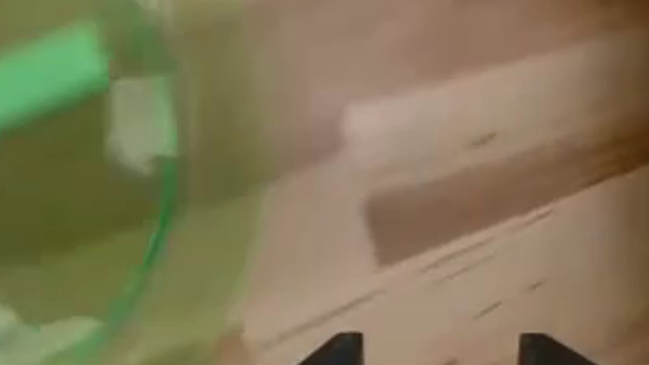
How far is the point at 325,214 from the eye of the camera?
0.18 meters

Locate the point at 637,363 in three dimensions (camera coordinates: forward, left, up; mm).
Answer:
(224, -107, -62)

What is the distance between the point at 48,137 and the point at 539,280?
14.1cm

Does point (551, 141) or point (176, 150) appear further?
point (551, 141)

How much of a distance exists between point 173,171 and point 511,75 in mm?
97

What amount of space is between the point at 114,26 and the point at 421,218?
91 mm

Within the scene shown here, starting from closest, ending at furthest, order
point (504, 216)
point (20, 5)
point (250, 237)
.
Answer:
1. point (20, 5)
2. point (250, 237)
3. point (504, 216)

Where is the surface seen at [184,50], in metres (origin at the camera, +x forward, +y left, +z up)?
(0.166, 0.032, 0.030)

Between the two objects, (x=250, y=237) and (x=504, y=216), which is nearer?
(x=250, y=237)

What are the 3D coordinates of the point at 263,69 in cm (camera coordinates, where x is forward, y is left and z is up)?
(17.2, 1.4, 2.7)

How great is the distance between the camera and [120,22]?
0.16 metres

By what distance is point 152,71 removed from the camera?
0.16 metres

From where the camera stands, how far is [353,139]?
0.18 meters

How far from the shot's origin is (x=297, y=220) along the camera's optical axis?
0.18 metres

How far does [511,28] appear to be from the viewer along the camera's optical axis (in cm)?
19.4

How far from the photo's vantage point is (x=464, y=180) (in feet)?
0.64

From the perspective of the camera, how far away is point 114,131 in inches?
6.40

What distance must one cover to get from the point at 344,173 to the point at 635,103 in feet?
0.33

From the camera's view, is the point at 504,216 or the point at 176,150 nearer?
the point at 176,150

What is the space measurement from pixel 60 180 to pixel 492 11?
11.9 centimetres

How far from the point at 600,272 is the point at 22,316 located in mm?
166

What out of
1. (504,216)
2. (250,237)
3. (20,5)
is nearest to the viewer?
(20,5)

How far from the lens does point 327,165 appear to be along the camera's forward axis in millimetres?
180
